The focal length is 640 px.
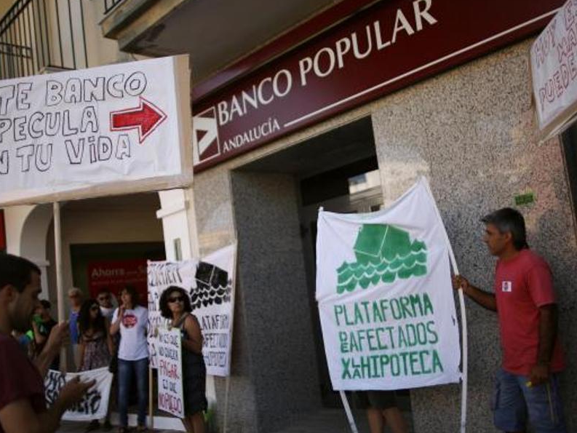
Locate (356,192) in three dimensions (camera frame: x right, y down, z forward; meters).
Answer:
(0.77, -0.27, 7.14)

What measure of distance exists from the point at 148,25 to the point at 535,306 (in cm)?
437

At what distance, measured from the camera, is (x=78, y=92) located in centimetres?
448

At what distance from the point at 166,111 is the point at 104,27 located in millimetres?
3059

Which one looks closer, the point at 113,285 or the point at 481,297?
the point at 481,297

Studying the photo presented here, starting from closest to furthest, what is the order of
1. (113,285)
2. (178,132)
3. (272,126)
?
(178,132)
(272,126)
(113,285)

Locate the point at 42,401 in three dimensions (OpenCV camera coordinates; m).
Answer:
(-0.93, 0.70, 2.49)

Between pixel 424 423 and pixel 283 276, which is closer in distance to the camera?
pixel 424 423

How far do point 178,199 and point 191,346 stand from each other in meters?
2.34

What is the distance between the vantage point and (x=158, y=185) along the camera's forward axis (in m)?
4.32

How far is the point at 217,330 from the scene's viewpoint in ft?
22.6

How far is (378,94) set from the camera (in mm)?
5357

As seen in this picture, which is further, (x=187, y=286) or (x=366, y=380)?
(x=187, y=286)

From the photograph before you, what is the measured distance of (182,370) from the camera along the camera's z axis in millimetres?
6124

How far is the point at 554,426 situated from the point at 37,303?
3.03m

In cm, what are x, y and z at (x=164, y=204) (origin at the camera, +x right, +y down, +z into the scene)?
(-158, -16, 819)

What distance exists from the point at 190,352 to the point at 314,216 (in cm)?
229

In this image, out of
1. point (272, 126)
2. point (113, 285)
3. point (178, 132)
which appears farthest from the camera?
point (113, 285)

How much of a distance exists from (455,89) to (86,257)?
986 cm

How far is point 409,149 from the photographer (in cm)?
522

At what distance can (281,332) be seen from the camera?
23.4 feet

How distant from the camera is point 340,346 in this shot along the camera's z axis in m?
5.12

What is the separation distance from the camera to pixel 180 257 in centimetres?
795
